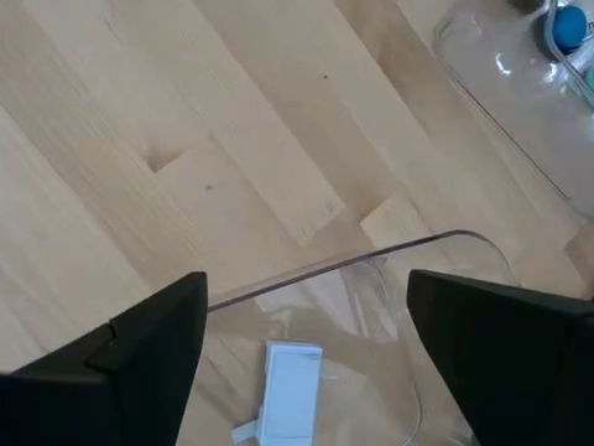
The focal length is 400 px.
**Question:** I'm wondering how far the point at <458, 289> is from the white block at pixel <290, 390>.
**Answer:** About 19.6cm.

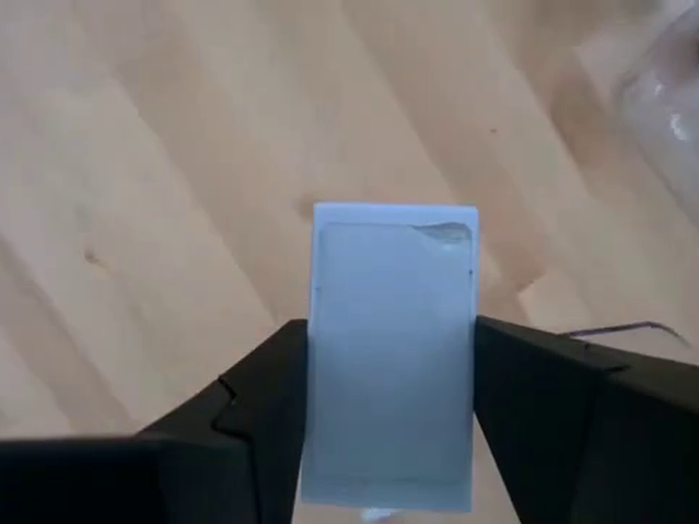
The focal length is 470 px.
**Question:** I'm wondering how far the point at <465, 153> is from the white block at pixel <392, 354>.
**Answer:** About 24.1cm.

